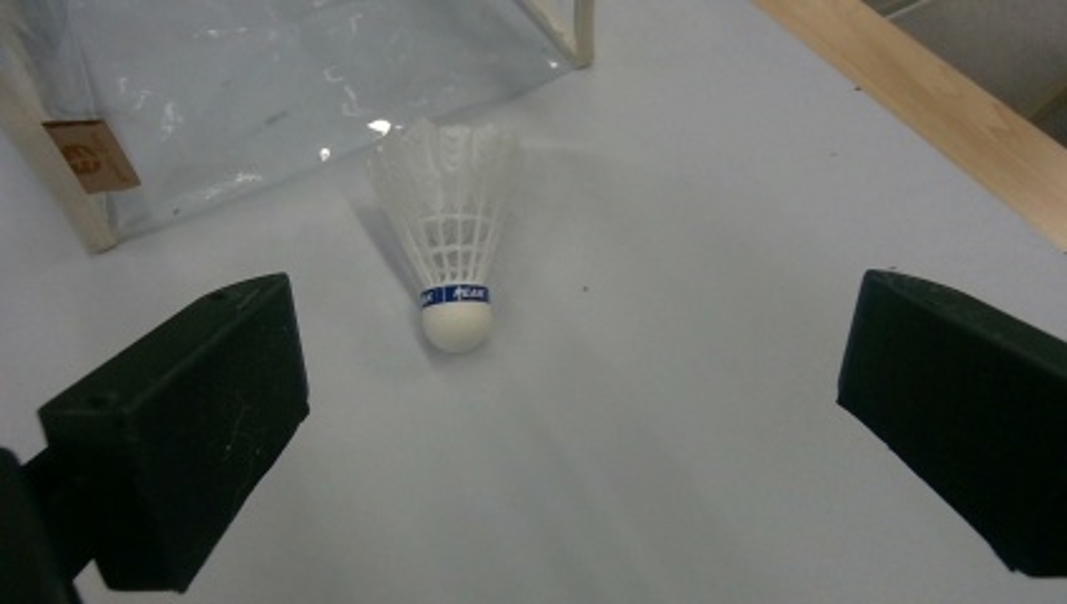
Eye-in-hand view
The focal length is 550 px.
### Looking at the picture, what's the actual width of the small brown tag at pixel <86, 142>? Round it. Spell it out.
two centimetres

